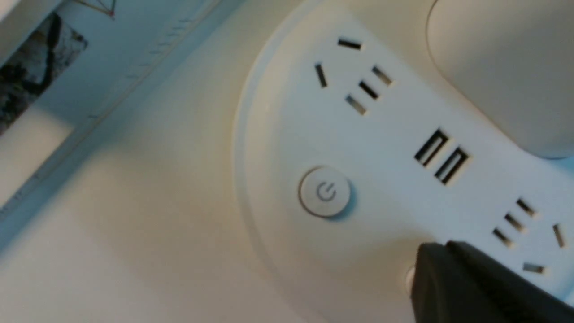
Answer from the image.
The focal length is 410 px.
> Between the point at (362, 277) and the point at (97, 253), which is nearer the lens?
The point at (362, 277)
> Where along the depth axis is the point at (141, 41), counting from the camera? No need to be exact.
About 15 centimetres
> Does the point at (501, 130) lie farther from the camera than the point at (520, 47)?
Yes
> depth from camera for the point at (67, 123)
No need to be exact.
About 14 centimetres
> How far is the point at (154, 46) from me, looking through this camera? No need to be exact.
About 15 centimetres
